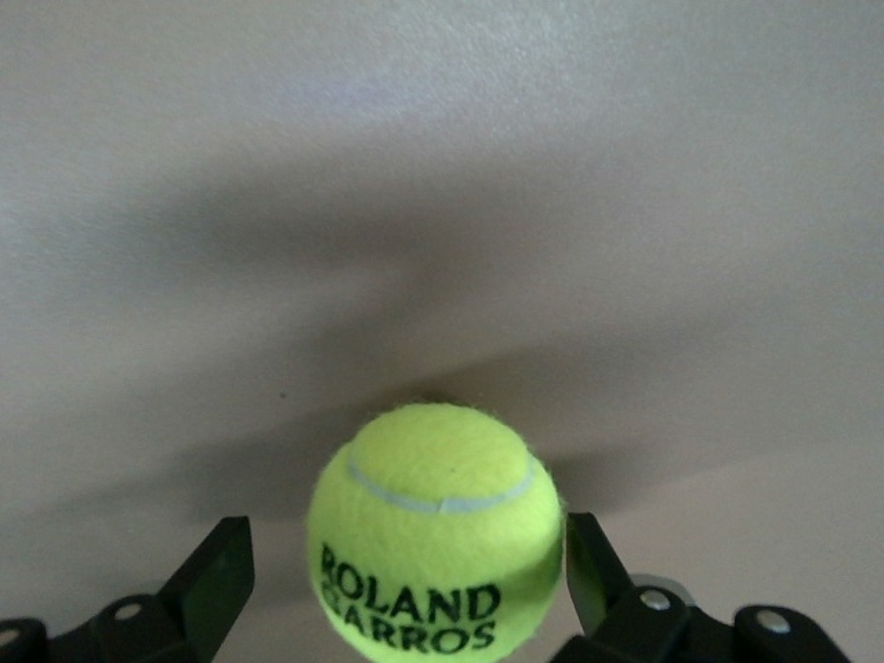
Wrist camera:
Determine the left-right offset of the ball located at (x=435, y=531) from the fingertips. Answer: 8 millimetres right or so.
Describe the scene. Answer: A bright yellow-green tennis ball printed with "Roland Garros" sits between two black gripper fingers at the bottom of the view. Behind it is a plain, pale greyish surface with soft, blurry shadows across it.
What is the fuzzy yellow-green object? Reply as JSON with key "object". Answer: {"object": "tennis ball"}
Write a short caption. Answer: Roland Garros ball between gripper jaws
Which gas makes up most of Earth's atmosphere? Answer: Nitrogen
